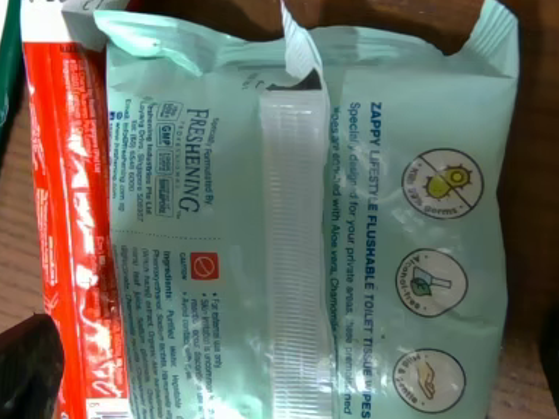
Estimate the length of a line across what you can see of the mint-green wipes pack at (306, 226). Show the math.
Real size ≈ 7.1 cm
Opposite edges: (112, 233), (498, 220)
Size in the image = sqrt((498 - 112)^2 + (233 - 220)^2) = 386 px
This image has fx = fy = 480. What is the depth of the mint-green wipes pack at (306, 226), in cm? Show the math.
Depth = focal length * real size / size in the image = 480 * 7.1 / 386 = 8.8 cm
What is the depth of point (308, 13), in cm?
10.5
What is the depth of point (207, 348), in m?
0.09
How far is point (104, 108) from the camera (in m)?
0.10
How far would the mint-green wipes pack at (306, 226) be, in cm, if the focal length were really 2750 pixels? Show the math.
Depth = focal length * real size / size in the image = 2750 * 7.1 / 386 = 50.6 cm
